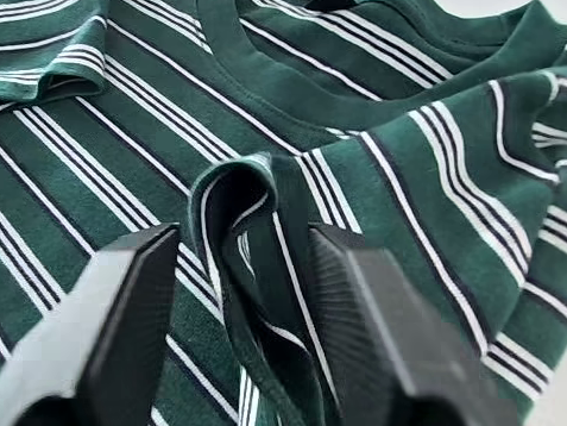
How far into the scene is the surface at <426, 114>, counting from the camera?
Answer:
13.5 centimetres
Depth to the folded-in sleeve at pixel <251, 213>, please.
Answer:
11.0 centimetres
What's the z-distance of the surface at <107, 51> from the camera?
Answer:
17.6 centimetres
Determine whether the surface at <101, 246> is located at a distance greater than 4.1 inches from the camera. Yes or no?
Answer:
Yes
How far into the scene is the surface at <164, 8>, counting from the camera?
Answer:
18.4 centimetres
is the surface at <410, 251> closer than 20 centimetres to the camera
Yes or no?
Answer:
Yes
